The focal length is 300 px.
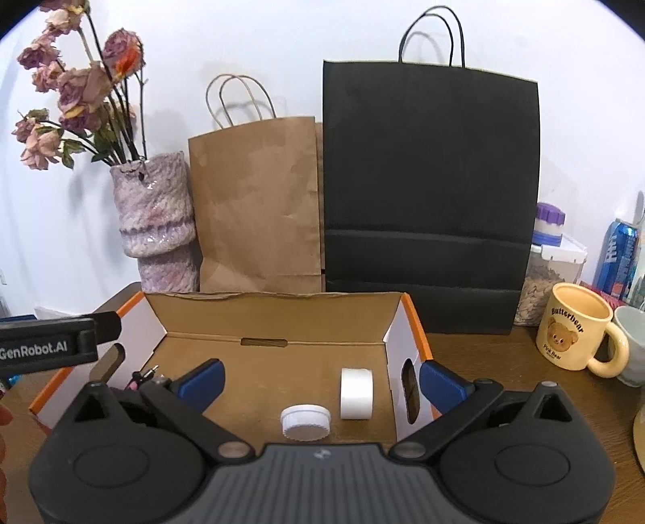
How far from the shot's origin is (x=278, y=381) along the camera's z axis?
305 millimetres

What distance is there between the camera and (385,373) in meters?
0.308

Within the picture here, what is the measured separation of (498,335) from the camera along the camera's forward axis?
35.2 cm

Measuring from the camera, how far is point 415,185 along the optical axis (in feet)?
0.997

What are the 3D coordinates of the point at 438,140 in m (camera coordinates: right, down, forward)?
(0.123, -0.162, 0.277)

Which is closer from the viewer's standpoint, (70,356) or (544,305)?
(70,356)

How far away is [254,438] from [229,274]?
27.5 centimetres

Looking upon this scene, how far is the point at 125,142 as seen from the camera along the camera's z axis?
0.339m

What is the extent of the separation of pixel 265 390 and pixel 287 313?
9.3cm

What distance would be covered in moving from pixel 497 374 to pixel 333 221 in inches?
10.19

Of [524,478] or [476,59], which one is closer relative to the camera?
[524,478]

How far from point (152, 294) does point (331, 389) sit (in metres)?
0.256

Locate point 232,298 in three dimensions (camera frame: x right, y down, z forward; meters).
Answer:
(-0.106, 0.009, 0.340)

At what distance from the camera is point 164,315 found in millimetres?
360

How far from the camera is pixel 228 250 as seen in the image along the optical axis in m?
0.436

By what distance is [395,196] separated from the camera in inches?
12.36

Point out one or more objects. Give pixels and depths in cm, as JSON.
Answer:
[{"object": "brown bag", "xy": [258, 201], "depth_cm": 39.0}, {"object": "black bag", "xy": [431, 193], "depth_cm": 30.3}, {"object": "white tape roll", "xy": [356, 393], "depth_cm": 24.3}, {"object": "white cap", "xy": [304, 421], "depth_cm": 21.4}]

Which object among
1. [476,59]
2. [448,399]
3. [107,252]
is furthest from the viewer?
[107,252]
